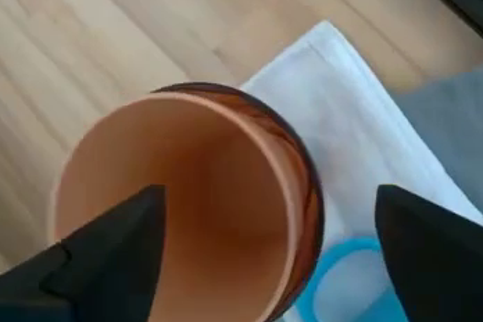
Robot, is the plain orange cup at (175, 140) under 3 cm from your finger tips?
No.
